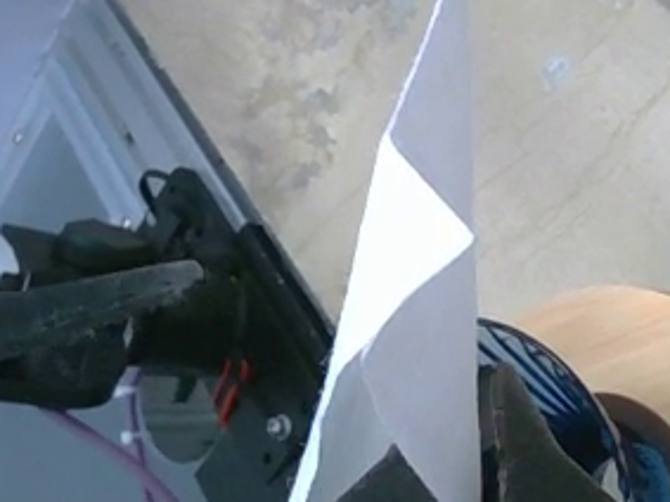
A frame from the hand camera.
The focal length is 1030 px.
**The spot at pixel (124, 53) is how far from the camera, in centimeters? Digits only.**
71.1

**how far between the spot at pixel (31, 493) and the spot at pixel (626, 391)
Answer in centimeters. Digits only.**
58.8

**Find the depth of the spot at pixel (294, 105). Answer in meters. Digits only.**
0.595

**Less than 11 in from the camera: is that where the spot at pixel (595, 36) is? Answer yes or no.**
No

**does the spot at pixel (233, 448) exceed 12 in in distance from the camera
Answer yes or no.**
Yes

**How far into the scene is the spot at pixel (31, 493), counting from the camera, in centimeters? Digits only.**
76.0

